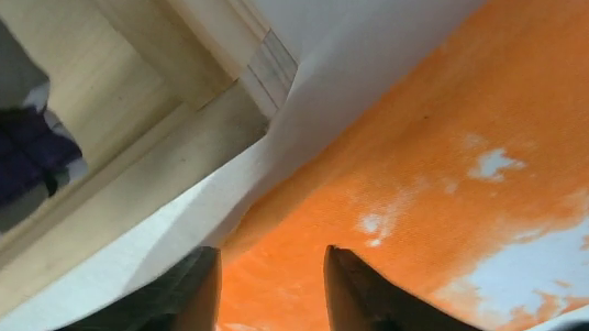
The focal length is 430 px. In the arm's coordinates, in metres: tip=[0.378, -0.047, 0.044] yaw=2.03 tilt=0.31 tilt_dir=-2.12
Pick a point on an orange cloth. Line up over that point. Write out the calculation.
Orange cloth: at (491, 153)
Going straight down, the gripper lands at: (281, 190)
Gap right in the image ≈ 0.076 m
Gap up in the image ≈ 0.025 m
Image right, in the arm's axes = (cos(yaw), sin(yaw)) = (cos(2.03), sin(2.03)) = (-0.443, 0.896)
Image up, in the arm's axes = (-sin(yaw), cos(yaw)) = (-0.896, -0.443)
Move = gap right * image right + gap up * image up = 0.076 * (-0.443, 0.896) + 0.025 * (-0.896, -0.443) = (-0.056, 0.057) m
Goal = tip + move = (0.378, -0.047) + (-0.056, 0.057) = (0.322, 0.010) m
Distance to move = sqrt((-0.056)^2 + 0.057^2) = 0.080 m
Lined up before moving (within 0.02 m)? 0.080 >= 0.02, so no
